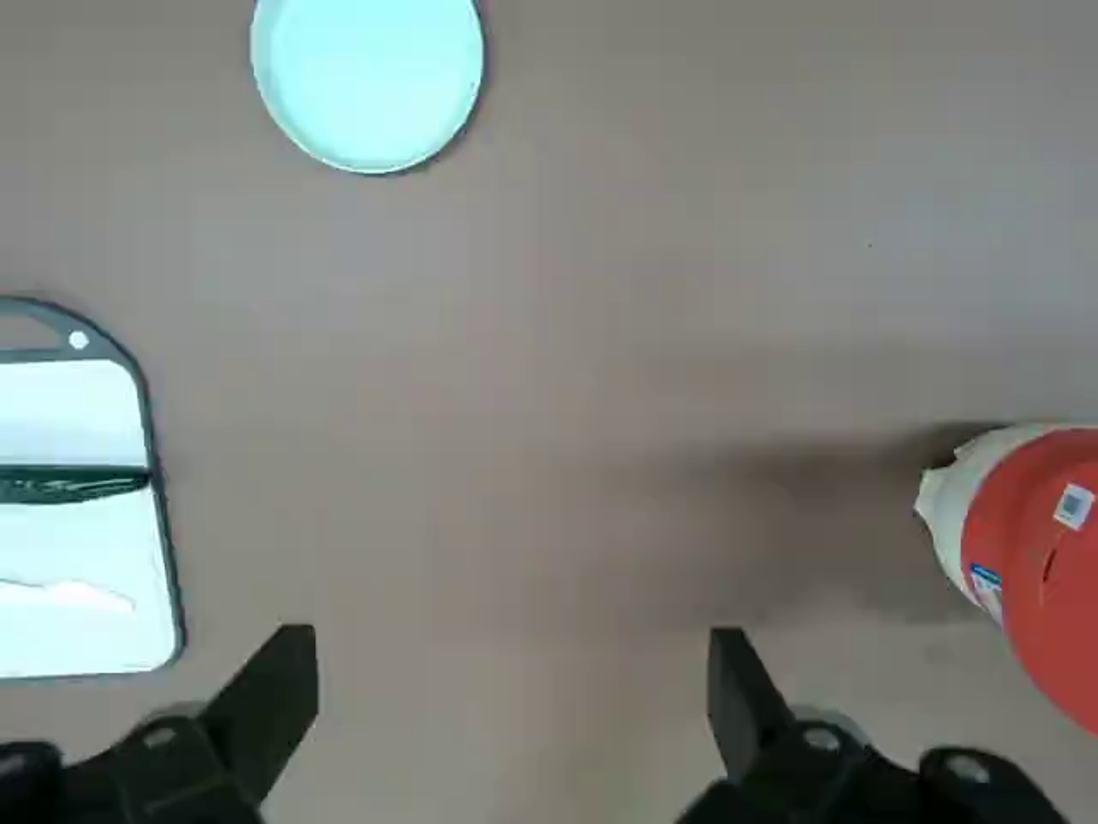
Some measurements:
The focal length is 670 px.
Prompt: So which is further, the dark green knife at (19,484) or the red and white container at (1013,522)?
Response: My answer is the dark green knife.

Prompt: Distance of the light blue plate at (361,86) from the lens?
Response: Roughly 0.517 m.

